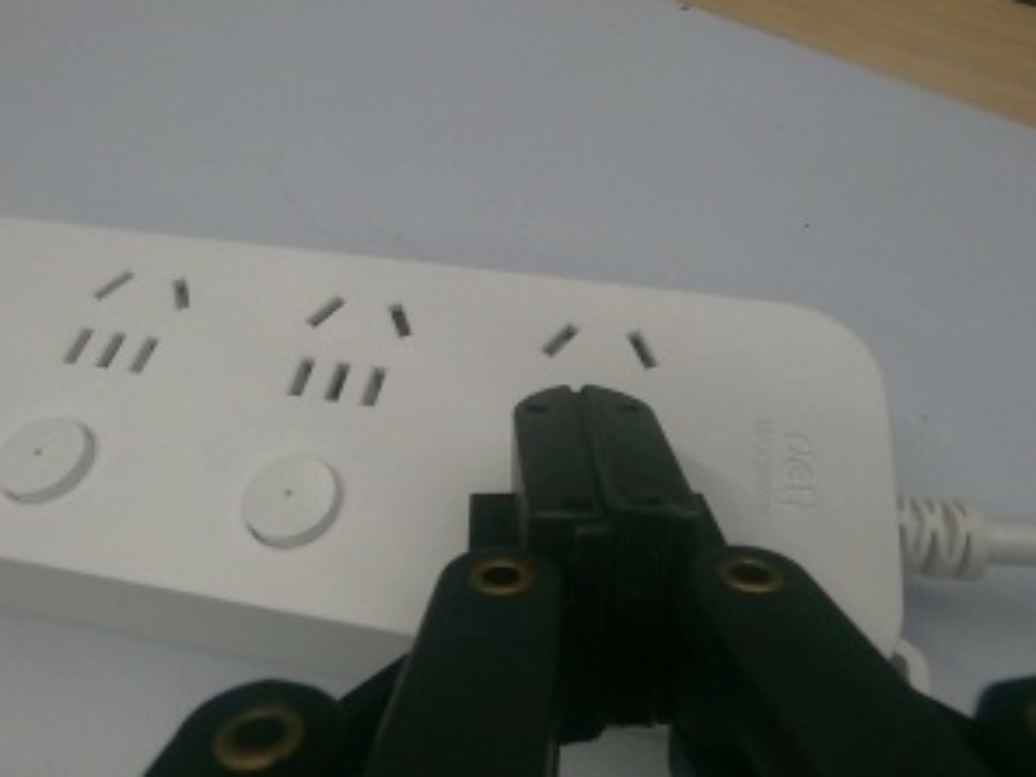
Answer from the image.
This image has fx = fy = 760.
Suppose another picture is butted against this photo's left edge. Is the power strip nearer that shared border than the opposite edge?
Yes.
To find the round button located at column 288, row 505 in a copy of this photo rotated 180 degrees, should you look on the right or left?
Right.
